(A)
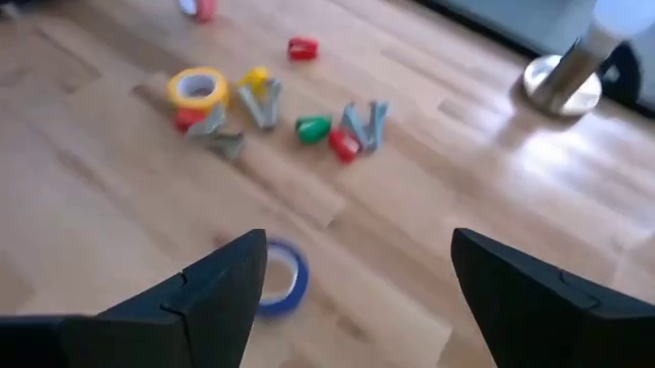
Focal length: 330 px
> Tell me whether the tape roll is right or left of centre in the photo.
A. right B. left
B
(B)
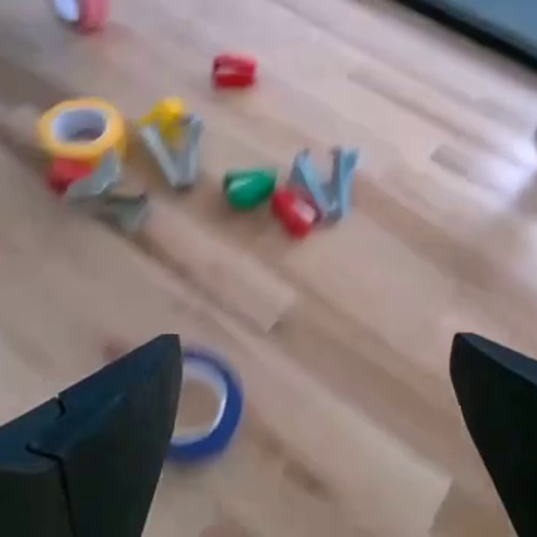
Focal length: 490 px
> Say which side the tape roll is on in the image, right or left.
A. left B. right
A
